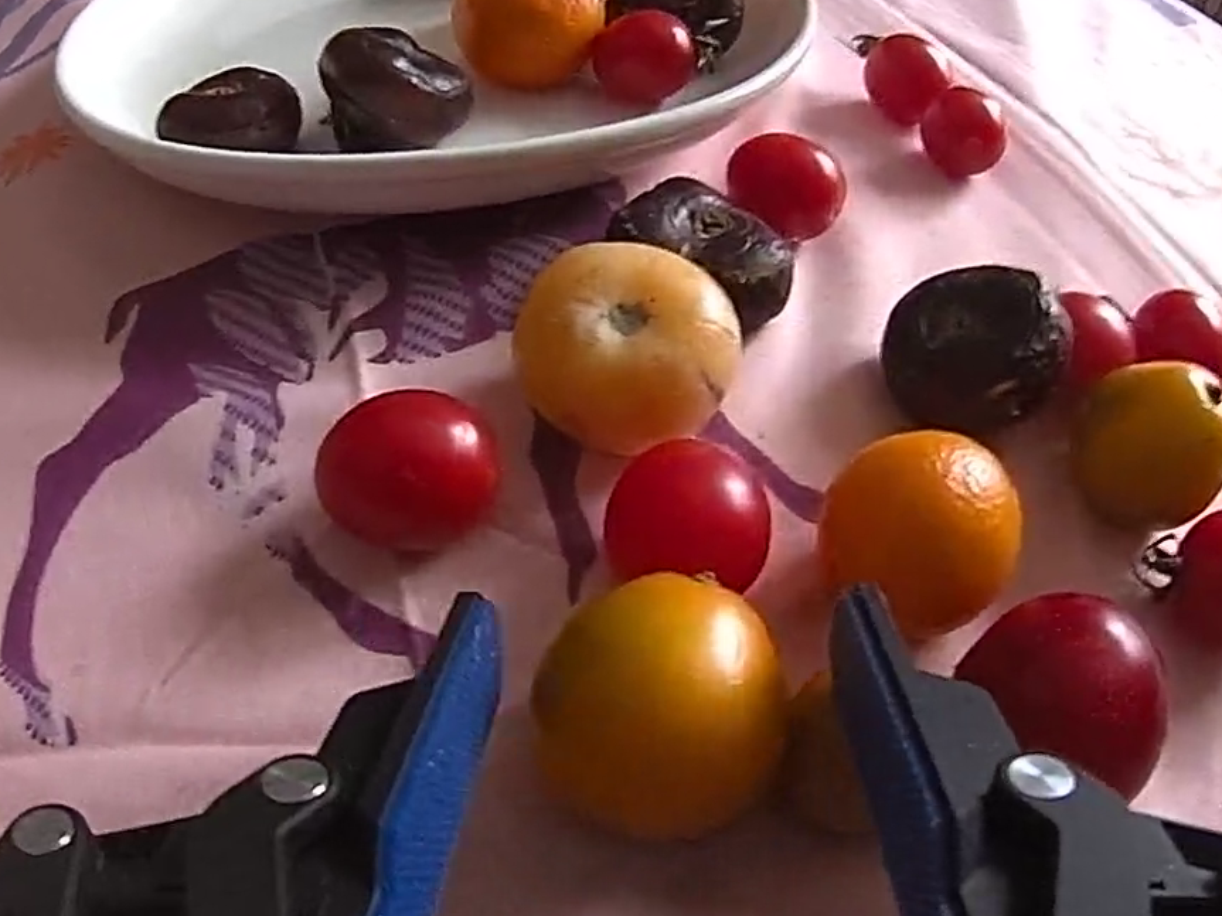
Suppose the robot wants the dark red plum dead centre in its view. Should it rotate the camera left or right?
right
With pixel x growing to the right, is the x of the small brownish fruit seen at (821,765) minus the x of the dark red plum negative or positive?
negative
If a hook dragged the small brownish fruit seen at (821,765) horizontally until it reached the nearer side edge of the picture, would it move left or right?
right
